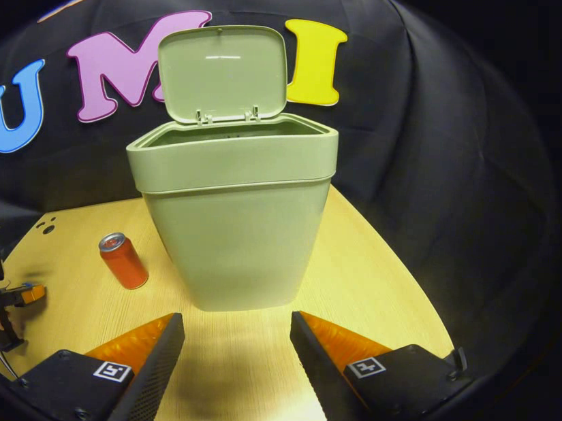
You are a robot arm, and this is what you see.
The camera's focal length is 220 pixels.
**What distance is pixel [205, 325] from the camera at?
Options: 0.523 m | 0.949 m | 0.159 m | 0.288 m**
0.288 m

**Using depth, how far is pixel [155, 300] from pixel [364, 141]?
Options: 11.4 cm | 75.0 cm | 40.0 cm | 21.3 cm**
75.0 cm

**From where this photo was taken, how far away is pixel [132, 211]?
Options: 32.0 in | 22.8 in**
22.8 in

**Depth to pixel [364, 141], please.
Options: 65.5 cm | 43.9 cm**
65.5 cm

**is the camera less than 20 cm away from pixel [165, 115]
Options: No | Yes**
No

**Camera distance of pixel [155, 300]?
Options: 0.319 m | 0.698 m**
0.319 m

